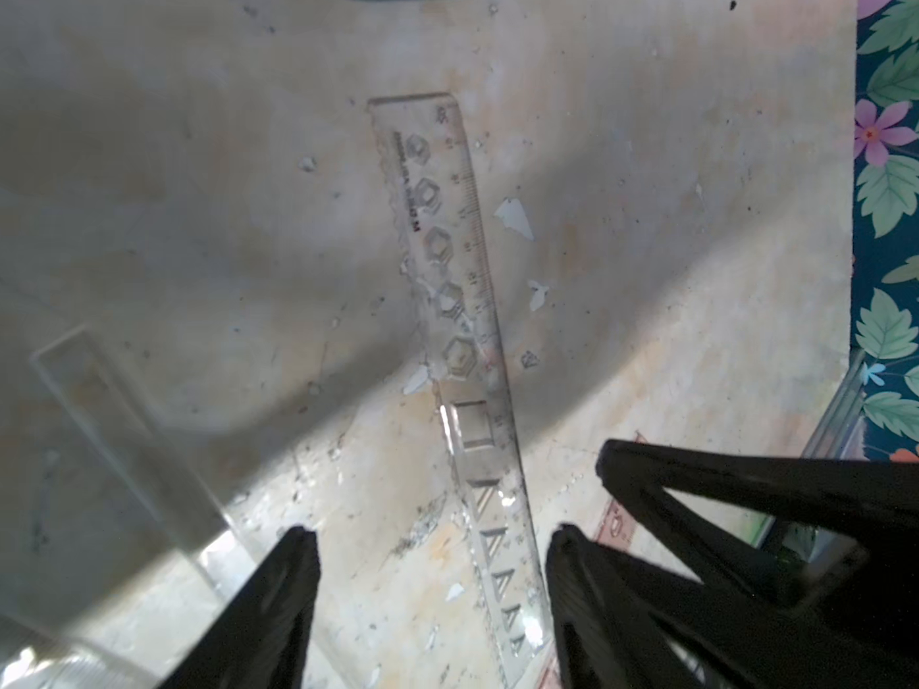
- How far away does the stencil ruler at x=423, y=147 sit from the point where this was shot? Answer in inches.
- ~5.3 inches.
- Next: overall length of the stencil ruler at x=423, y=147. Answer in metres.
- ~0.211 metres.
